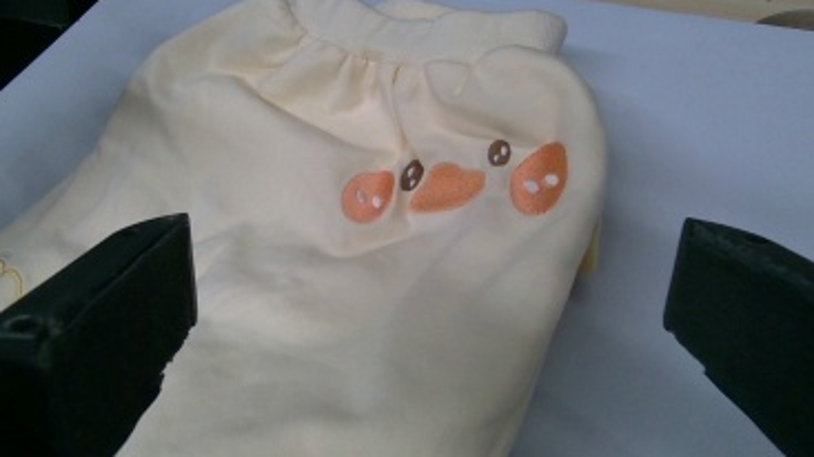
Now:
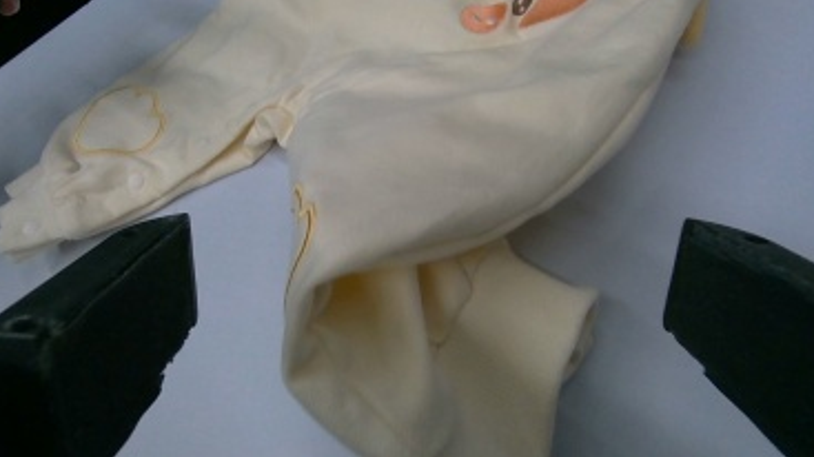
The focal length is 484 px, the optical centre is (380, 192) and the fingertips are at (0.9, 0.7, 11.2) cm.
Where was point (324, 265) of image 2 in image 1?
out of view
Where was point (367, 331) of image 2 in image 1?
out of view
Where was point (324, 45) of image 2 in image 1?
[208, 209]
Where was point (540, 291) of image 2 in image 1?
out of view
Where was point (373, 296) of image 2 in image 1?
out of view
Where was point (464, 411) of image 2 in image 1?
out of view
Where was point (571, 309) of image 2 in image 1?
out of view
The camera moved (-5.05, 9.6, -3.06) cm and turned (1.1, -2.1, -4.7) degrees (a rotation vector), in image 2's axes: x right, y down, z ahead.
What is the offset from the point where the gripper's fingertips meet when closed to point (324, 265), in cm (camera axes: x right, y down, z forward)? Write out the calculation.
Match in image 1: out of view, so can't triangulate
Depth ≈ 11.3 cm
Right of the camera = (x - centre x) · depth / focal length = (324 - 380) · 11.3 / 484 = -1.3 cm
Down from the camera = (y - centre y) · depth / focal length = (265 - 192) · 11.3 / 484 = 1.7 cm
From the fingertips = (right, down, depth) - fingertips = (-1.3, 1.7, 11.3) - (0.9, 0.7, 11.2) = (-2.2, 1.0, 0.1) cm
Between the fingers? maybe
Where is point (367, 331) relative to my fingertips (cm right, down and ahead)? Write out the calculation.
Match in image 1: out of view, so can't triangulate
Depth ≈ 12.5 cm
Right of the camera = (x - centre x) · depth / focal length = (367 - 380) · 12.5 / 484 = -0.3 cm
Down from the camera = (y - centre y) · depth / focal length = (331 - 192) · 12.5 / 484 = 3.6 cm
From the fingertips = (right, down, depth) - fingertips = (-0.3, 3.6, 12.5) - (0.9, 0.7, 11.2) = (-1.2, 2.9, 1.3) cm
Between the fingers? no
